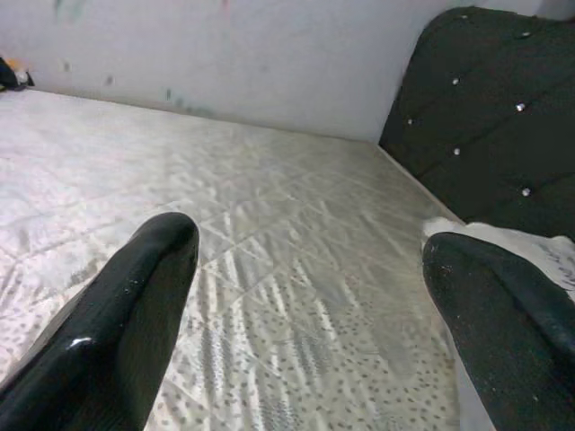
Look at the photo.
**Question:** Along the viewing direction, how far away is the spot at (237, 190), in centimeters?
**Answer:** 86.8

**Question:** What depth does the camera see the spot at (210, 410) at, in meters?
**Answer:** 0.425

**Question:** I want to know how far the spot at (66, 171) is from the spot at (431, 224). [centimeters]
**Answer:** 79.4

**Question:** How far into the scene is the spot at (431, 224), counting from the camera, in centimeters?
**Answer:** 80.7

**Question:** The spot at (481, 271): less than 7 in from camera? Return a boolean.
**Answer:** true

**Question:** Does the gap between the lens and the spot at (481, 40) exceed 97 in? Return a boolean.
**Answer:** false

